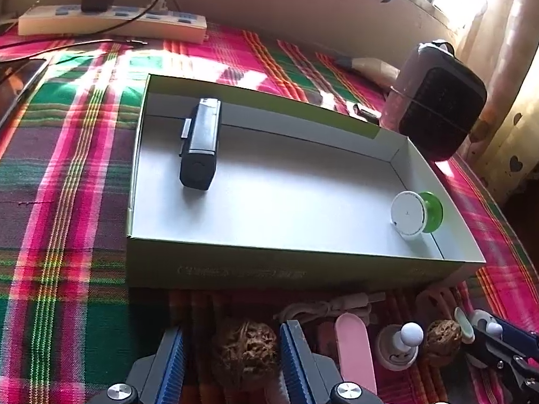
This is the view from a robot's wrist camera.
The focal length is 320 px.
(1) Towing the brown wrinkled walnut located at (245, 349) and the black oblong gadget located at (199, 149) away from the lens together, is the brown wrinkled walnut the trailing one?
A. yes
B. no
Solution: A
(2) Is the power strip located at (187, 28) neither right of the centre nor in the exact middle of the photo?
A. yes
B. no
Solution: A
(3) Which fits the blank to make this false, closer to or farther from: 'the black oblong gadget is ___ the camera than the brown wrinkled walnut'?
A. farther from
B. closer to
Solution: B
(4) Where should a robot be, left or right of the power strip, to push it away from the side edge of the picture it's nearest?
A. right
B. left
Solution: B
